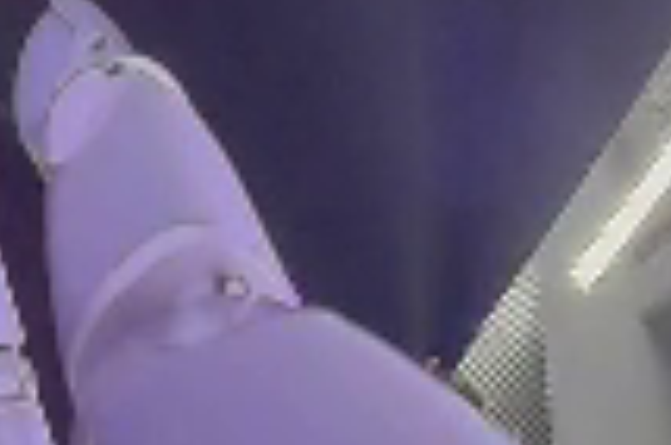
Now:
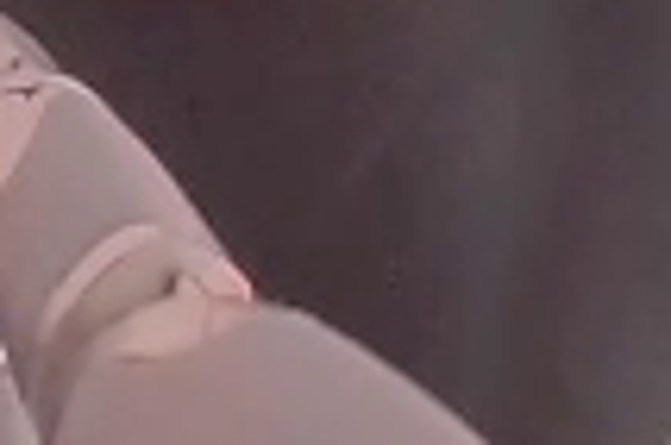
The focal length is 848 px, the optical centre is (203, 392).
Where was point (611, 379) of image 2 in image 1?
[543, 85]
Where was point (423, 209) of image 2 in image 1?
out of view
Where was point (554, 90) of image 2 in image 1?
out of view
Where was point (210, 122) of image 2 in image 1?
out of view
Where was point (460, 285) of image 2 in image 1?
[377, 14]
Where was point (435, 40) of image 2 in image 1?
out of view
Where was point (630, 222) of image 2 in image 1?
out of view
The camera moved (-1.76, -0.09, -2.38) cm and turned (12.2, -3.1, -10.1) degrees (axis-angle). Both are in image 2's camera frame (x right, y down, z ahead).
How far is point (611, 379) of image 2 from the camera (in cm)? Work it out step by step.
Match in image 1: (543, 85)
Lens distortion: too large to triangulate
Estimated depth ≈ 116.1 cm
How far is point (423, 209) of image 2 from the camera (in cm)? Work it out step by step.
Match in image 1: out of view, so can't triangulate
Estimated depth ≈ 101.8 cm
